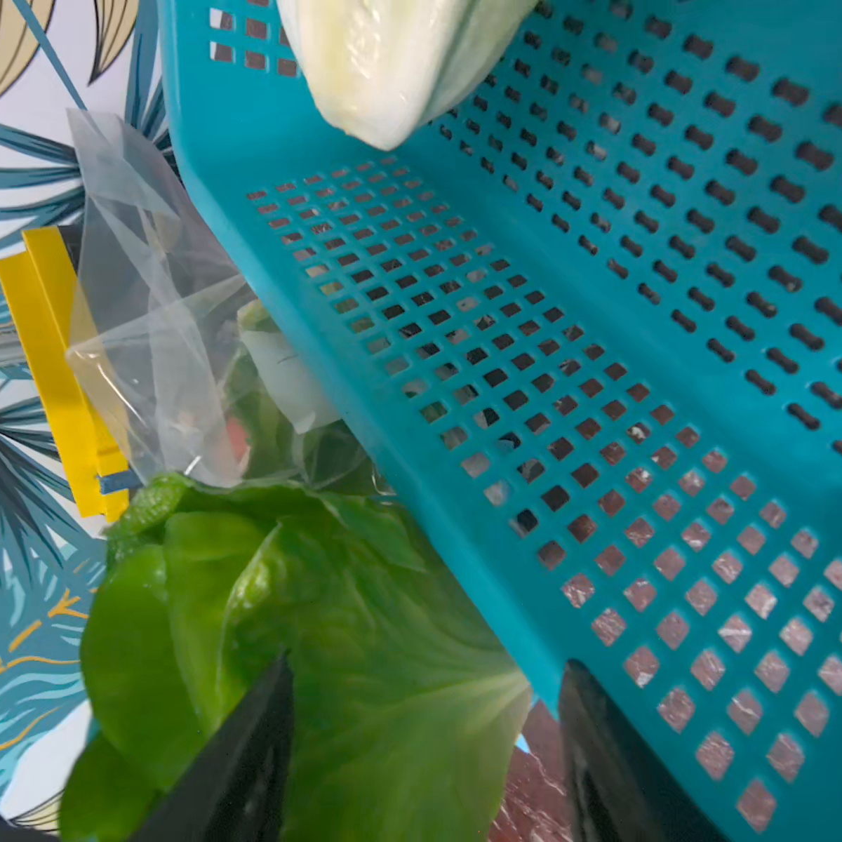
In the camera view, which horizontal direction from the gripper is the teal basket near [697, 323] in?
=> Right.
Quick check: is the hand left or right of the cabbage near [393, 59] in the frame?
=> Right.
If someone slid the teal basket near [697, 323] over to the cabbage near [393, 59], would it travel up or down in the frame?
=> Up.
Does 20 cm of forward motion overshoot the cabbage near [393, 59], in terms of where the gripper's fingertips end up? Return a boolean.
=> True
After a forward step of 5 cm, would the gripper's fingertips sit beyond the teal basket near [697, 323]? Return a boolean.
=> False
